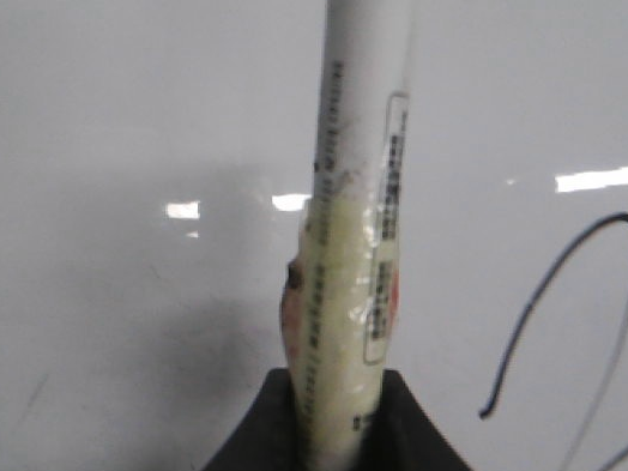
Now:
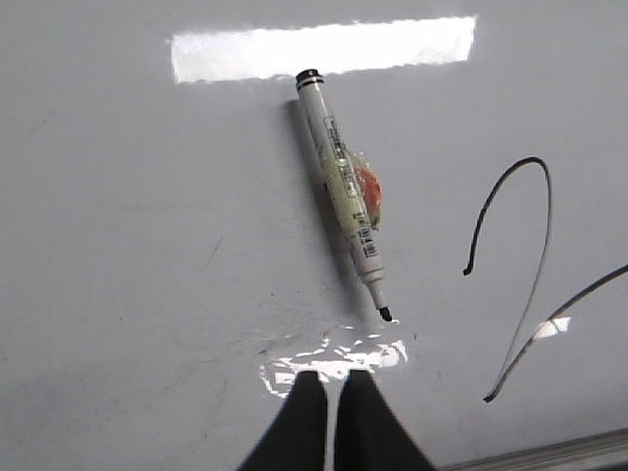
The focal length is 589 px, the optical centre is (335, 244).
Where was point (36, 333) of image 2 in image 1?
out of view
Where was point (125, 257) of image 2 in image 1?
out of view
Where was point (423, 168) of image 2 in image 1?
[442, 234]
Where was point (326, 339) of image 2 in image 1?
out of view
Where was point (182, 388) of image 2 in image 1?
out of view
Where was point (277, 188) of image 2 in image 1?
[166, 276]
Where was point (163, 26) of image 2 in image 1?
out of view
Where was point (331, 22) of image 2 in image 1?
out of view
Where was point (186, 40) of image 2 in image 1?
out of view
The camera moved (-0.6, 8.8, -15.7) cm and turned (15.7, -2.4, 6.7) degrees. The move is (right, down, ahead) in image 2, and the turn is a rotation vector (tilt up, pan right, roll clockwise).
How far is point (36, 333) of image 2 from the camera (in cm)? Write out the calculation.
Match in image 1: out of view, so can't triangulate
Estimated depth ≈ 26.8 cm
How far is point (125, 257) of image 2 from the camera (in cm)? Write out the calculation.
Match in image 1: out of view, so can't triangulate
Estimated depth ≈ 28.5 cm
